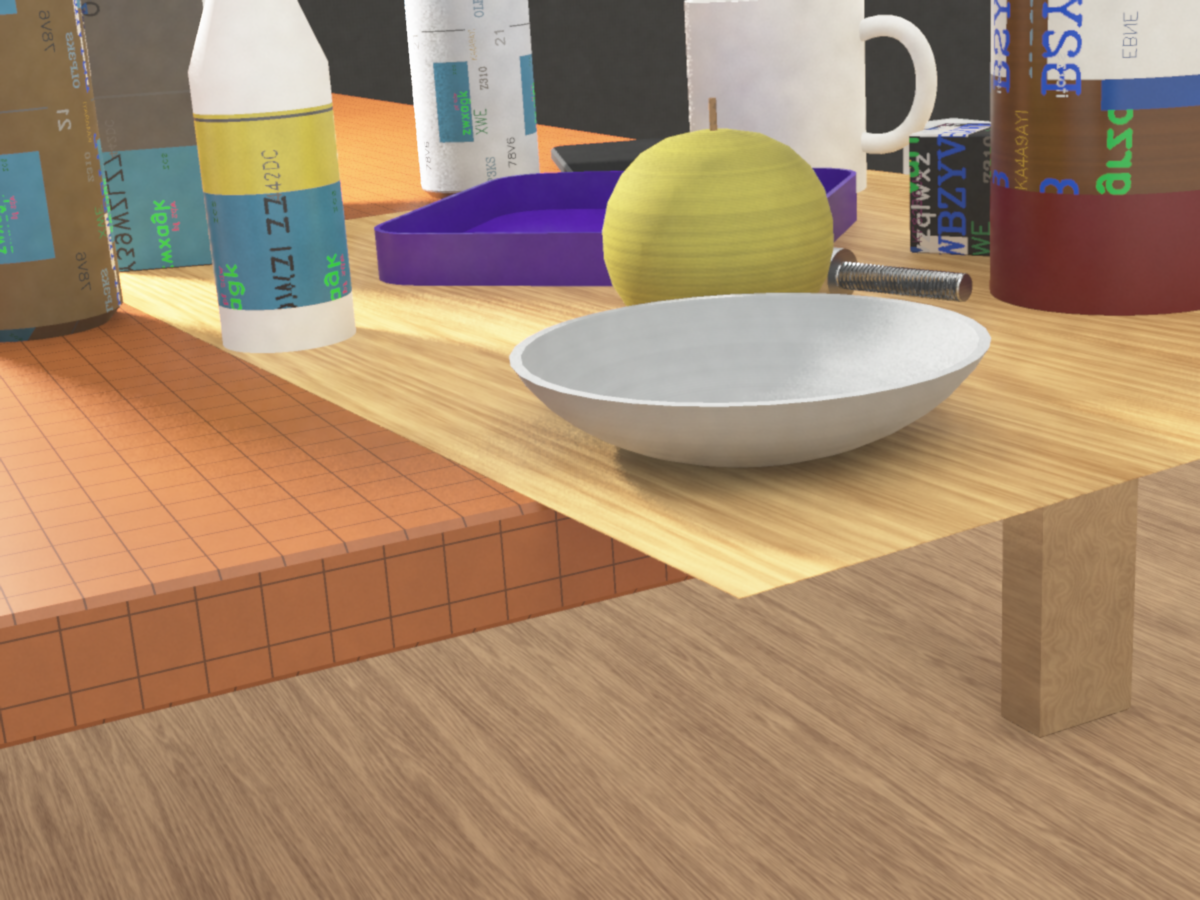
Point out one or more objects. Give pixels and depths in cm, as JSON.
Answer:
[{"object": "bolt", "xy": [893, 280], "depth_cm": 57.9}]

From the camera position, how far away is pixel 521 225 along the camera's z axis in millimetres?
791

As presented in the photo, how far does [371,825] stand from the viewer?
204.6 centimetres

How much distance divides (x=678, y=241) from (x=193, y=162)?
1.034 ft

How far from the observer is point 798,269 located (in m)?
0.518

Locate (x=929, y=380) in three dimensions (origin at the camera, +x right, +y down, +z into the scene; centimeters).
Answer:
(7.7, -1.6, 39.2)

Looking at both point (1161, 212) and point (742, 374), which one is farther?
point (1161, 212)

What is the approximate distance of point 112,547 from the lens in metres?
0.392

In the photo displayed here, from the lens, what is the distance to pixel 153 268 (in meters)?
0.753

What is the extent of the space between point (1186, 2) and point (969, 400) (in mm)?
159

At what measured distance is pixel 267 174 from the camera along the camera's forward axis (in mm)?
559

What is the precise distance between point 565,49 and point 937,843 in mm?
2767

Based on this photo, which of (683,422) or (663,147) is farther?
(663,147)

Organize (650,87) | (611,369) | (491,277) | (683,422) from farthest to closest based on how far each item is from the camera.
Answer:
(650,87), (491,277), (611,369), (683,422)

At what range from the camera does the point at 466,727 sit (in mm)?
2290

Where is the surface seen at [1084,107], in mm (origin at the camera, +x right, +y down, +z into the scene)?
(155, -110, 538)

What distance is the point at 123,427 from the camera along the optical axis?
0.495m

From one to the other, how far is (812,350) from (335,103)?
3.868ft
